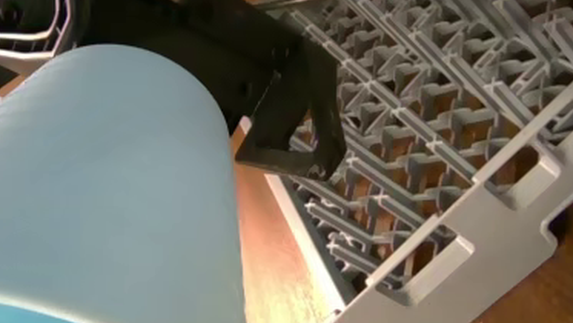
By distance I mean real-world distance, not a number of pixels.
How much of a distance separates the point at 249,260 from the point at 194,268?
549mm

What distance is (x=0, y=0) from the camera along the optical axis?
176 mm

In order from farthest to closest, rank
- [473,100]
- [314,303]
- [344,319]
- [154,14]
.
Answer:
1. [314,303]
2. [473,100]
3. [344,319]
4. [154,14]

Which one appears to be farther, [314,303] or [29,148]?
[314,303]

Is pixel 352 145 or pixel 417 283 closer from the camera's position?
pixel 417 283

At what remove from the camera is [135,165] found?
0.090m

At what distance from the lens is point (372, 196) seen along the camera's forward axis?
0.476 m

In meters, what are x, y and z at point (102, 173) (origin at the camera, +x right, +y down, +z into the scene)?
(-0.031, 0.002, 0.082)

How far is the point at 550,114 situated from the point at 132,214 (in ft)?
0.937

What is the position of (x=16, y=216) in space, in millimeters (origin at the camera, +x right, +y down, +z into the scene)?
(-38, 8, 67)

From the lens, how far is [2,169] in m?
0.076

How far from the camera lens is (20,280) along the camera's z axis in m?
0.058

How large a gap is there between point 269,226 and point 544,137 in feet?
1.182

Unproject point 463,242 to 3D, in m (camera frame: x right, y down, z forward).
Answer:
(0.117, 0.054, 0.344)

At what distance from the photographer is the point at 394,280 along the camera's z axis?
0.358 meters

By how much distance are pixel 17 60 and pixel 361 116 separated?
424mm

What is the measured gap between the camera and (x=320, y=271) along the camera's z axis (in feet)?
1.536

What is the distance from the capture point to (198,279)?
0.078 m

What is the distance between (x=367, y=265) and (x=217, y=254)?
1.199 feet

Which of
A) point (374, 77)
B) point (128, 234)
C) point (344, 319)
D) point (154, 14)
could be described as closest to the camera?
point (128, 234)

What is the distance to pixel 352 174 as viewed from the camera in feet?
1.734

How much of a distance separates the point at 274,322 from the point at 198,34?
389mm

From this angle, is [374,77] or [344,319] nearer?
[344,319]
